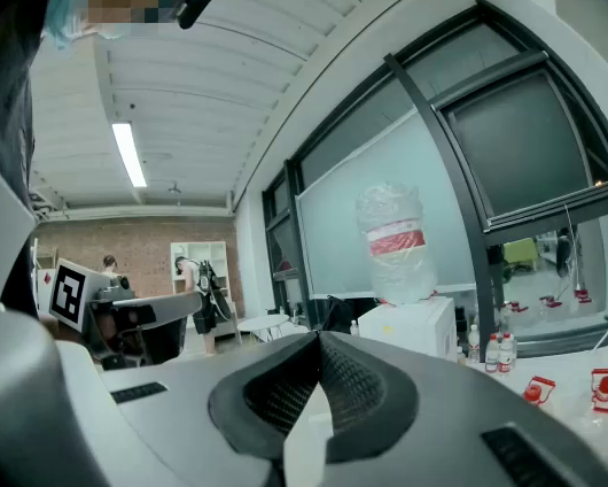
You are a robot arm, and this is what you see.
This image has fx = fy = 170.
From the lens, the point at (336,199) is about 1.7 metres away.
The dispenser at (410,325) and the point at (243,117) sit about 2.7 metres from each other.
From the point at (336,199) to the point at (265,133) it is 1.5 metres.
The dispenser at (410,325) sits 0.5 metres from the camera.
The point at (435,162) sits 0.9 metres from the camera.
